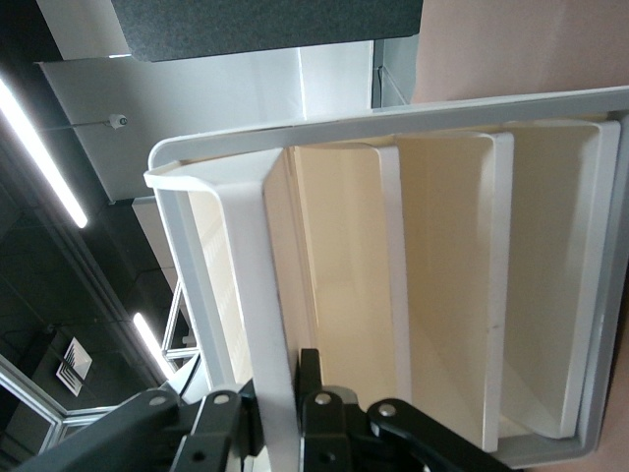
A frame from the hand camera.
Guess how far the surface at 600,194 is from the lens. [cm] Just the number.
24.1
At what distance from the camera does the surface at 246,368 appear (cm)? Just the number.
27.4
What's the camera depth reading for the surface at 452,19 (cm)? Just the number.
48.5
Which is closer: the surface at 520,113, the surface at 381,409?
surface at 381,409
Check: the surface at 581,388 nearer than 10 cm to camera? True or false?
False.
